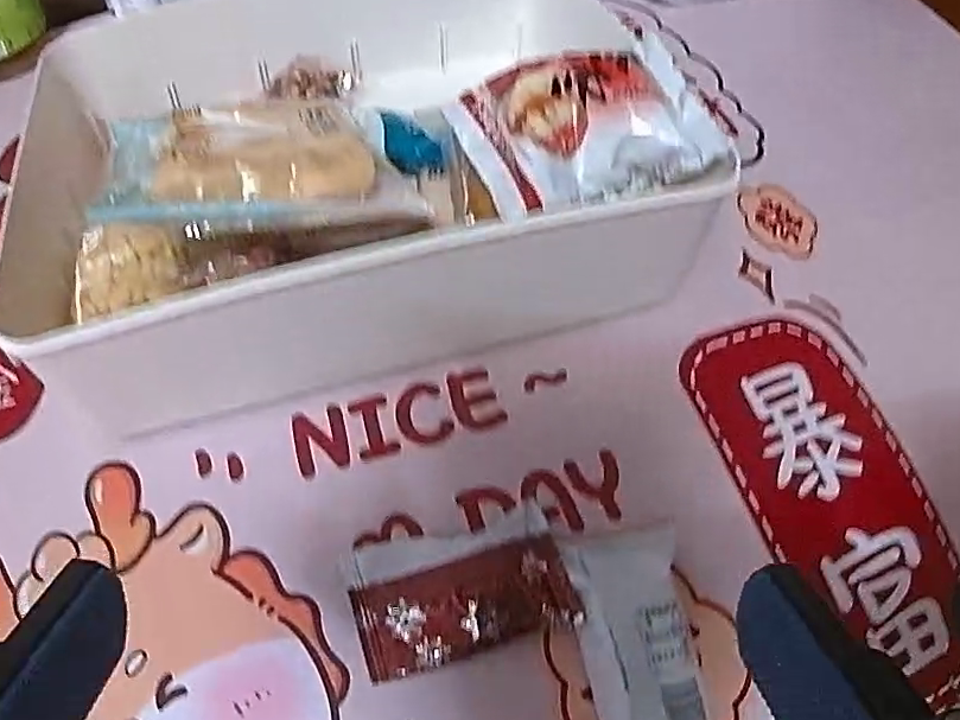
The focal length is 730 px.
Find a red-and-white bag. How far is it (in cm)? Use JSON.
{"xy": [584, 126], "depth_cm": 29.2}
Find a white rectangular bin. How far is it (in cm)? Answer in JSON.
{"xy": [380, 316], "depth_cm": 28.7}
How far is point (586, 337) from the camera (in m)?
0.339
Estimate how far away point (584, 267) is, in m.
0.296
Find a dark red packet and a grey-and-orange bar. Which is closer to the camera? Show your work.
Dark red packet: pixel (459, 606), depth ≈ 25.6 cm
Grey-and-orange bar: pixel (655, 695), depth ≈ 22.7 cm
Compare the depths: 22.7 < 25.6
Answer: grey-and-orange bar
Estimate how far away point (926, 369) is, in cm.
32.2
